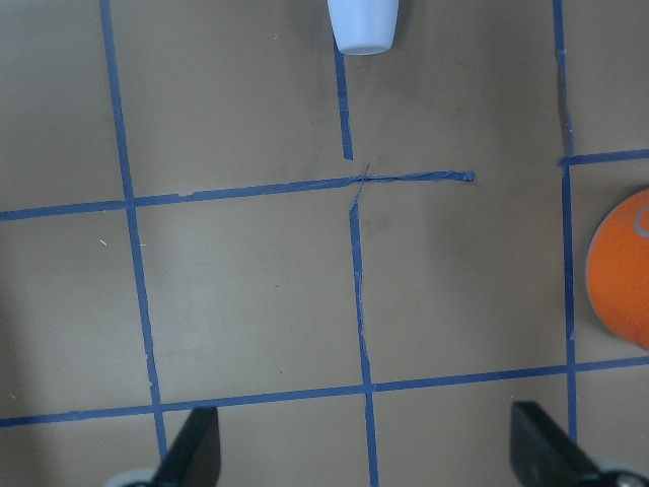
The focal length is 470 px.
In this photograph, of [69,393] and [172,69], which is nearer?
[172,69]

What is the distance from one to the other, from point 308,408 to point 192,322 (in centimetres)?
16.7

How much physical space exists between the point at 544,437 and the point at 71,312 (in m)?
0.533

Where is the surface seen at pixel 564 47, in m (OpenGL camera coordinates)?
(0.256, 0.213, -0.504)

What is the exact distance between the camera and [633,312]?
449 millimetres

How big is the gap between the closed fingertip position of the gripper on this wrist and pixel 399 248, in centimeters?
37.6

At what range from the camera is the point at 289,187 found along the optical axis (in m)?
0.517

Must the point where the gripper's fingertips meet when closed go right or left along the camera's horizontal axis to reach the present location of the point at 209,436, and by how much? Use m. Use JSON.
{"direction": "left", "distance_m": 0.046}

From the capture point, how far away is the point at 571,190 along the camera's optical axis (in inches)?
20.49

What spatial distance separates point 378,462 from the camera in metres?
0.553

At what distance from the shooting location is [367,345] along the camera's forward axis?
0.537 m

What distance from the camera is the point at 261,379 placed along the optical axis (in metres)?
0.540

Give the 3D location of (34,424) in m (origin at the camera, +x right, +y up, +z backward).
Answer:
(-0.337, -0.208, -0.543)

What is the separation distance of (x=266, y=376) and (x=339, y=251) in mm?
167

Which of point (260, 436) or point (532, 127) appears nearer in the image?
point (532, 127)

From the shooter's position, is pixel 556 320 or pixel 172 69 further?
pixel 556 320

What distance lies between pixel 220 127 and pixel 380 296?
257mm

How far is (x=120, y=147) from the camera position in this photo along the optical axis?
0.510 metres

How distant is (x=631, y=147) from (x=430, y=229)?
9.36 inches

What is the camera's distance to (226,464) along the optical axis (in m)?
0.551

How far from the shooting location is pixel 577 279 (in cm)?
53.2

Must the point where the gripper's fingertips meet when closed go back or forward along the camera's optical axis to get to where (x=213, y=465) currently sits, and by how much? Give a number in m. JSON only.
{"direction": "back", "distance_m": 0.021}

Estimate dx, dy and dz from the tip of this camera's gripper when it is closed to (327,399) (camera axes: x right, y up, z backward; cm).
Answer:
(-1.1, -12.0, -38.3)

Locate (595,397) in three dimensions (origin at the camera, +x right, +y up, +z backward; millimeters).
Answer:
(314, -177, -546)

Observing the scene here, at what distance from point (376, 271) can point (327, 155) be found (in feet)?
0.457
